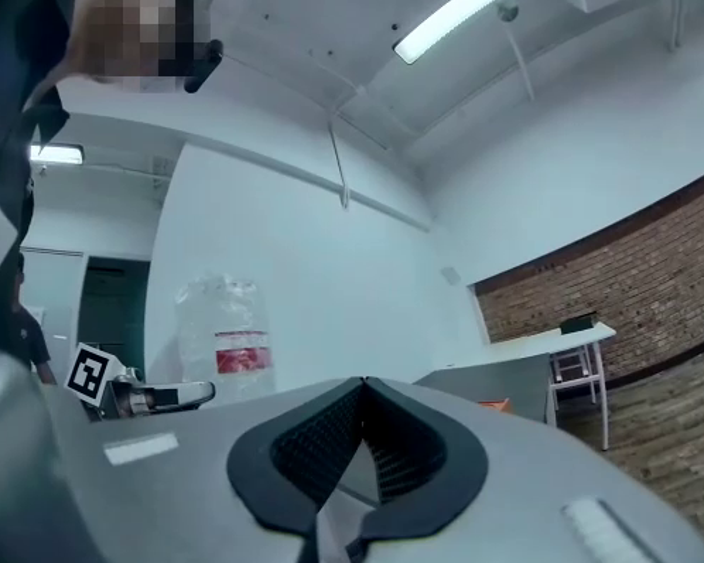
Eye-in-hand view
From where this photo was taken, how far away is pixel [405, 204]? Report lengths in meters.
1.92
How far is pixel [409, 217] located from pixel [255, 187]? Report lengths in meters.
1.35
i need the depth for pixel [471, 142]
Report lengths in meters.
1.92
Is pixel [409, 217] more than 0.99 metres from where the picture was taken?
Yes.
